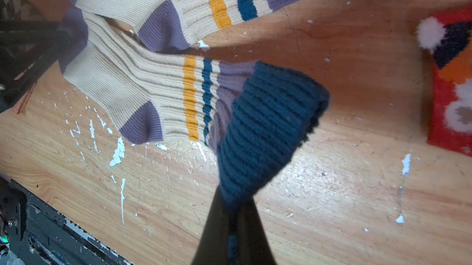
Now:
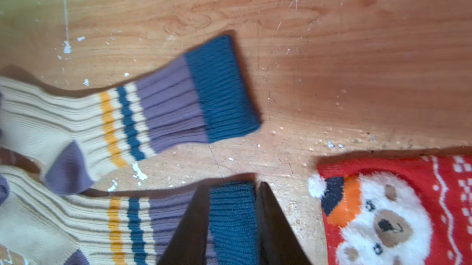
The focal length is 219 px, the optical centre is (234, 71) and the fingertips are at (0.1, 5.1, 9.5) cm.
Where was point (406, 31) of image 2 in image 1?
out of view
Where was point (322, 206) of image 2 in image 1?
[434, 58]
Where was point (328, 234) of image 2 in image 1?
[437, 92]
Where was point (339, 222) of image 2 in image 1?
[455, 77]
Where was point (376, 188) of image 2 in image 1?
out of view
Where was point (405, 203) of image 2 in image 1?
out of view
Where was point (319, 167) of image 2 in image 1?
[435, 14]
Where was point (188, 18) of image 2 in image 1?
out of view
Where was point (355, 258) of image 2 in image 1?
[471, 120]
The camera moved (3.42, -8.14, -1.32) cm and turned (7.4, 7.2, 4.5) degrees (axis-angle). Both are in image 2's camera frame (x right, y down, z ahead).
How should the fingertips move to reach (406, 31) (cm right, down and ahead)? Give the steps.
In image 1: out of view, so can't triangulate
Depth by eye ≈ 14.3 cm
Right of the camera = (x − centre x) × depth / focal length = (406 − 234) × 14.3 / 219 = 11.2 cm
Down from the camera = (y − centre y) × depth / focal length = (31 − 71) × 14.3 / 219 = -2.6 cm
Offset = (right, down, depth) − fingertips = (11.2, -2.6, 14.3) − (0.1, 5.1, 9.5) = (11.1, -7.7, 4.8) cm
Between the fingers? no
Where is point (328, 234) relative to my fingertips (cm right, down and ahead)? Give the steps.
In image 1: (437, 92)
Lens distortion: small
Corrected for the turn = (437, 92) rotated by (-7.4, -7.2, -4.5) degrees = (395, 104)
Shift in y = 104 − 234 = -130 px
Pixels from centre = 104 − 71 = 33 px
Depth = (focal length × move down − pixels from centre × move ahead) / shift = (219 × (-8.14) − 33 × (-1.32)) / (-130) = (-1782.66 − (-43.56)) / (-130) = -1739.1 / (-130) = 13.4 cm
Right of the camera ≈ 5.8 cm
Down from the camera ≈ 9.4 cm
Offset = (right, down, depth) − fingertips = (5.8, 9.4, 13.4) − (0.1, 5.1, 9.5) = (5.7, 4.3, 3.9) cm
Between the fingers? no
